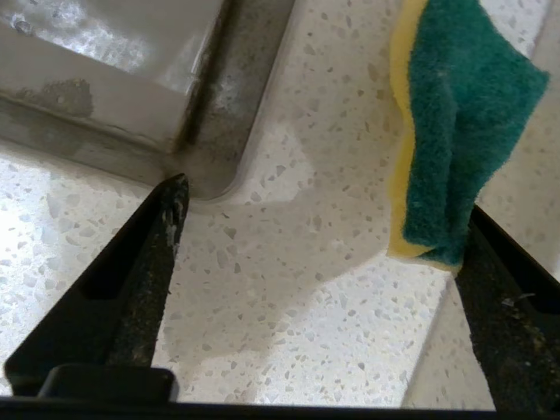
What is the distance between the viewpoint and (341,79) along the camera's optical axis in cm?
14.1

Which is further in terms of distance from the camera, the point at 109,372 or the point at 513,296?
the point at 513,296

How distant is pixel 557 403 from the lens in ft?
0.22

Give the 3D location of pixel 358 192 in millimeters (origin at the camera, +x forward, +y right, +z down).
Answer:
(150, 31, -7)

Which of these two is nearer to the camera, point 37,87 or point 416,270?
point 37,87

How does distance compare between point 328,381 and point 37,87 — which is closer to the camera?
point 37,87

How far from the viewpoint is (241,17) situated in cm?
13.5

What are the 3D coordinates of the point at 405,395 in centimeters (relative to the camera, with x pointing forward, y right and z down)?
(17.0, 5.7, 8.4)

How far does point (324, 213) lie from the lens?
5.77 inches

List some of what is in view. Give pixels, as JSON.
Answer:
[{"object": "sponge", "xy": [458, 128]}]

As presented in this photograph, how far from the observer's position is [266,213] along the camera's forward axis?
0.458ft

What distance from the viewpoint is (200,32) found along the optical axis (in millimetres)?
133

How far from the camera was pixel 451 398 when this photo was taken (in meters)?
0.15

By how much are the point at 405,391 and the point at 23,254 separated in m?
0.16

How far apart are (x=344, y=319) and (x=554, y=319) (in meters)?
0.09

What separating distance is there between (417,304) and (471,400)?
4.0 cm

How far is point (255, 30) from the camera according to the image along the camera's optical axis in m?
0.14
